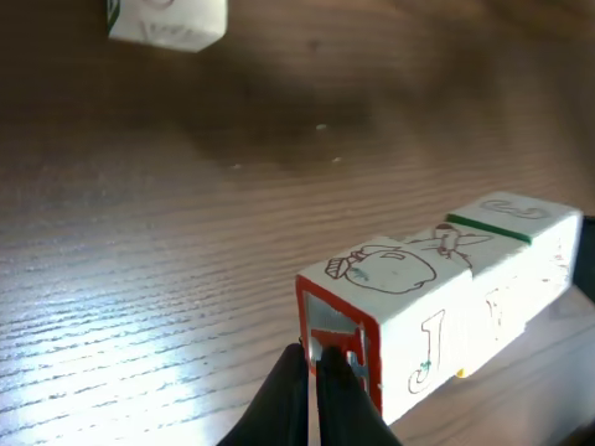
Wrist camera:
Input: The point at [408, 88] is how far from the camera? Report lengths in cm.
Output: 20.6 cm.
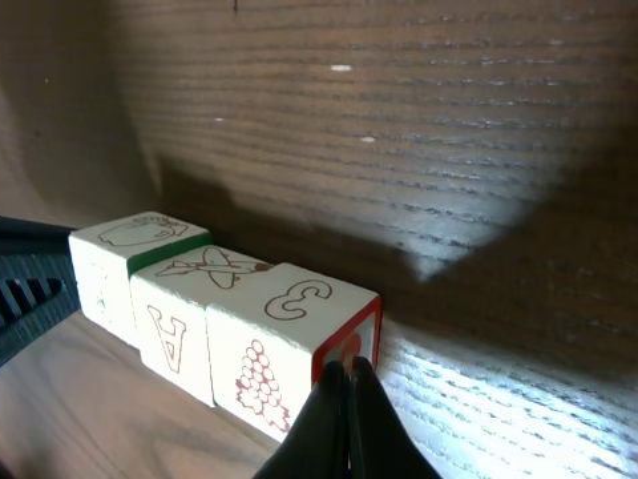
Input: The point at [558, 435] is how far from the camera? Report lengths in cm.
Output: 8.9 cm.
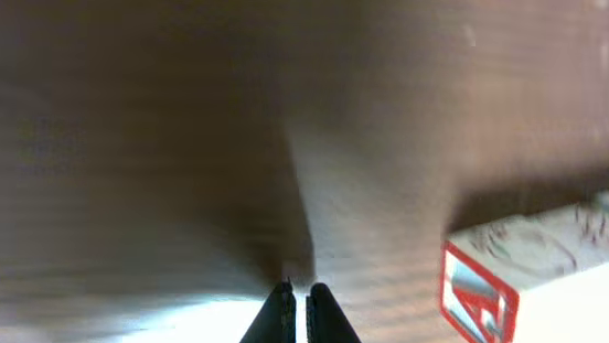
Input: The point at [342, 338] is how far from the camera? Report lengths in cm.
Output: 6.4 cm.
